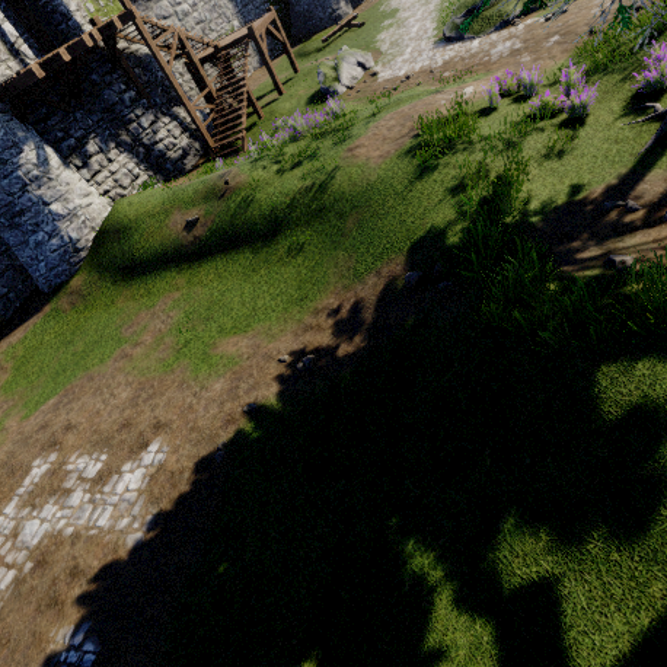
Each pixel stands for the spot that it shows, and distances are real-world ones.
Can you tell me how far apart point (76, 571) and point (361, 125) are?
514 inches

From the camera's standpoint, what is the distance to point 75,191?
15.1 m

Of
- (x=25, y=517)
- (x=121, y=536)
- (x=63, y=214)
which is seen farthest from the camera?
(x=63, y=214)

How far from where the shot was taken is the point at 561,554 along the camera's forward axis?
4.90 metres

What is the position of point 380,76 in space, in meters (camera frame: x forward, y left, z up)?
(19.30, -1.86, 10.70)

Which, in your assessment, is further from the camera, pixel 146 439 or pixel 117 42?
pixel 117 42

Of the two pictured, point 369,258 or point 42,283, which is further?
point 42,283

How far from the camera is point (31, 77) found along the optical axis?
42.0 feet

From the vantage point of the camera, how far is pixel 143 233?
585 inches

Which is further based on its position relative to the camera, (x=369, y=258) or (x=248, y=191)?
(x=248, y=191)

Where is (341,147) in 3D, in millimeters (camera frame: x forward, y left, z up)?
(13164, -161, 5294)

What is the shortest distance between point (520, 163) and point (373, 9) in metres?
26.3

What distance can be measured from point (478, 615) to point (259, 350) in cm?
613

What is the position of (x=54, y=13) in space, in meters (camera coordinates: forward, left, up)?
(16.33, 10.47, 11.97)

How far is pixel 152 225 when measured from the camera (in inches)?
584

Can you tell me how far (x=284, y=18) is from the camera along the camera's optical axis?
101 ft

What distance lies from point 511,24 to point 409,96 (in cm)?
576

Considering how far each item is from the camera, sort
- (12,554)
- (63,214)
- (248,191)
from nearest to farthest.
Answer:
(12,554)
(248,191)
(63,214)

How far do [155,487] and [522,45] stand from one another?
16308 mm

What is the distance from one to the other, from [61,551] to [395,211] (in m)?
8.86

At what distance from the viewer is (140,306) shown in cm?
1363

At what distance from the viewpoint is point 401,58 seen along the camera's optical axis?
19.8 m

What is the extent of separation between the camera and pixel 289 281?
11090 mm
